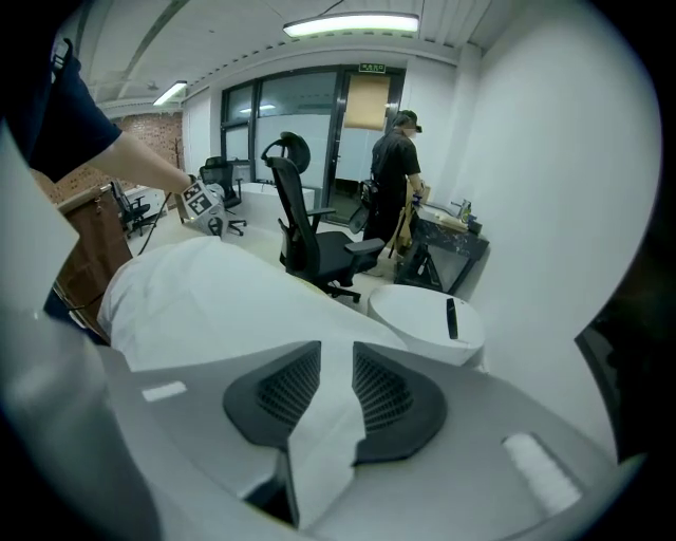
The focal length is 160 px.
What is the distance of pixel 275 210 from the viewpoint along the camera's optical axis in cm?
219.4

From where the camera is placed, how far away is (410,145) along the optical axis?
97.8cm

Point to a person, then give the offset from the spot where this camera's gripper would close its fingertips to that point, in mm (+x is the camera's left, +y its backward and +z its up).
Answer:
(394,185), offset (-461, -1078, 700)

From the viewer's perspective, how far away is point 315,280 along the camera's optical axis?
856 millimetres

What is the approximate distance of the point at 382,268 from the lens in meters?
1.868

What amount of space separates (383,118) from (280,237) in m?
2.295

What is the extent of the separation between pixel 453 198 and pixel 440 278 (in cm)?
89.7

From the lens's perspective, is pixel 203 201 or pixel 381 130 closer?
pixel 203 201

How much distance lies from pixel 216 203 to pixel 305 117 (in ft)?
9.000

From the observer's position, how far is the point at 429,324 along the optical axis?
0.696 metres

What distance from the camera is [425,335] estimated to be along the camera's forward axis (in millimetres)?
647

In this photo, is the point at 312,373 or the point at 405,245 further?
the point at 405,245

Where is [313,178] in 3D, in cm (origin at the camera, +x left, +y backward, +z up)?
(43.6, -250.8, 147.8)

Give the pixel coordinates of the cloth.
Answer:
(329,424)

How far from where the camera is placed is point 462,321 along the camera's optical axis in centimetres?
67.7

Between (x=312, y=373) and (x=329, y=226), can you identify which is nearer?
(x=312, y=373)

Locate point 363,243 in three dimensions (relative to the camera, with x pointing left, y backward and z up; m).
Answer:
(-0.133, -0.831, 0.112)

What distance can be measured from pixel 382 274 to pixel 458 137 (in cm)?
175.6

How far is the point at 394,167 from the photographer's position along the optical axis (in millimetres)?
1109
